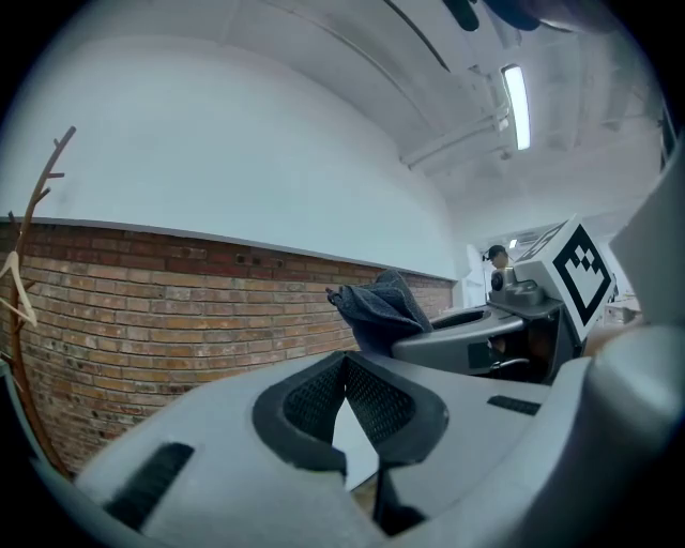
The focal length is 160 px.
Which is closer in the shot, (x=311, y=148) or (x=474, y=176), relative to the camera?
(x=311, y=148)

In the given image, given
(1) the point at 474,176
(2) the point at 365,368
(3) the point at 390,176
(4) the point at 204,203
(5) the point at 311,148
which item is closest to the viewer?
(2) the point at 365,368

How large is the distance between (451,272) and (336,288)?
2157mm

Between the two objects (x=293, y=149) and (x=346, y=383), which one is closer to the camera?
(x=346, y=383)

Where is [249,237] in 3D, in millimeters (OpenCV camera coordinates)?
(-378, -148, 595)

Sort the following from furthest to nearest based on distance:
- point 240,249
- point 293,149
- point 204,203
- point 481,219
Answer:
point 481,219 > point 293,149 > point 240,249 > point 204,203

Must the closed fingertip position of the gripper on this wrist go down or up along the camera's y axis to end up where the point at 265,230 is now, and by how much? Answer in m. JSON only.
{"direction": "up", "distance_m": 0.237}

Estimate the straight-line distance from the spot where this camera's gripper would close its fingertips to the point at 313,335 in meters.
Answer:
0.839

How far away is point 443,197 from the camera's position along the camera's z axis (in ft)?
8.717

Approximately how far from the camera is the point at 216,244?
0.618 meters

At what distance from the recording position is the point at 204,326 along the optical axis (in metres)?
0.547

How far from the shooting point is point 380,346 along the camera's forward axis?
122 mm

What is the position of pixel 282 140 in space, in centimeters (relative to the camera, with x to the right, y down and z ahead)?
(-34.2, -74.2, 72.2)

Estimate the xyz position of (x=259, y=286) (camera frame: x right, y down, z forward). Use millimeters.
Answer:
(-403, 63, 727)

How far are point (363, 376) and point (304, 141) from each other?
116.7cm

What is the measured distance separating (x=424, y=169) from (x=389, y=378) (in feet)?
9.598

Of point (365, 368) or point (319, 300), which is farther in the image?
point (319, 300)

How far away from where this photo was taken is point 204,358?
0.521m

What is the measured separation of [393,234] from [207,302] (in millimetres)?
1297

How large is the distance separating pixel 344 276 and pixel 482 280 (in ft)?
13.844

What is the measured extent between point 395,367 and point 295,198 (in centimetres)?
83.8

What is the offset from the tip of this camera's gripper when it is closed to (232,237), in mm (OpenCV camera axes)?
(-438, -195, 442)

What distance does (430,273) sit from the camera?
1.696 metres

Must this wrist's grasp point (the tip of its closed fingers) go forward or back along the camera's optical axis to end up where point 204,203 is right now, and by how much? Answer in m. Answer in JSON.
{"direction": "forward", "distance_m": 0.375}

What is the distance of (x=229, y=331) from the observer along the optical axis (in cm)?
61.1

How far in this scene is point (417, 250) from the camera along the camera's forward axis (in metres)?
1.539

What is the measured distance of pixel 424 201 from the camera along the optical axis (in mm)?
1888
